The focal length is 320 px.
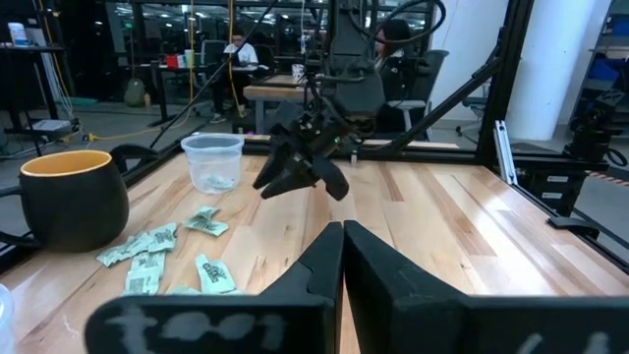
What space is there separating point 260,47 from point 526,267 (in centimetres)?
391.2

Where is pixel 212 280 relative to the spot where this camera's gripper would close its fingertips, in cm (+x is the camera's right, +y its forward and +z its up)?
(-12.3, 23.5, -9.0)

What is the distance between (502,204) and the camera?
576 millimetres

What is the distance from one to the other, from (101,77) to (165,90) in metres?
1.13

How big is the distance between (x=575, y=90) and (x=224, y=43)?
190.40 inches

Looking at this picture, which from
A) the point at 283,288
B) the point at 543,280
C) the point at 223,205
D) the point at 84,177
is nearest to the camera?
the point at 283,288

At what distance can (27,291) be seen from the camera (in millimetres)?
326

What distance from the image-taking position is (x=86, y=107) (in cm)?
424.2

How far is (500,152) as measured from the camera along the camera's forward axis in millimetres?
715

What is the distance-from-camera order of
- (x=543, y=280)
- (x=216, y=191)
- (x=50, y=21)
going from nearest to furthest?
(x=543, y=280), (x=216, y=191), (x=50, y=21)

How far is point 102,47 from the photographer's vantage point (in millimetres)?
4117

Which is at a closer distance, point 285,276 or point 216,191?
point 285,276

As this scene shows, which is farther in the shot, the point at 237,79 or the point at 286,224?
the point at 237,79

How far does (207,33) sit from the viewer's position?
159.34 inches

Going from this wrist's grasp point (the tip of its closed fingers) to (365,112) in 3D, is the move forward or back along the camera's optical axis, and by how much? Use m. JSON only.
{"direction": "forward", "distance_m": 0.293}

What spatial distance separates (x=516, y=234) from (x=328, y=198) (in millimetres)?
300

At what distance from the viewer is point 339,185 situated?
17.14 inches

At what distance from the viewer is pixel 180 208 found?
0.50 metres

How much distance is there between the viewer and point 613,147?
2.489 ft

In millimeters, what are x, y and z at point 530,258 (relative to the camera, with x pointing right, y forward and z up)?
(286, 422, -105)

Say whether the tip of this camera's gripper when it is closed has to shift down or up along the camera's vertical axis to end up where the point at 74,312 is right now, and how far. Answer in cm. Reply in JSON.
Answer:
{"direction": "down", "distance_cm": 10.8}

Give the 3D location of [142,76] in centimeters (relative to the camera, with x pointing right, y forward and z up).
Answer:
(-242.7, 437.9, 143.9)

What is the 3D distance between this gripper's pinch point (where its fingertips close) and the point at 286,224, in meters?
0.37

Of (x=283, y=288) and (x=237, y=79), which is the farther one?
(x=237, y=79)

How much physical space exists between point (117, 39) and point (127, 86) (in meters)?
0.60

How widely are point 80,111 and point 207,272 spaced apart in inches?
195.51

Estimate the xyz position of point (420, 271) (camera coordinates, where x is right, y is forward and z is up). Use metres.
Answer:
(0.022, 0.069, -0.020)
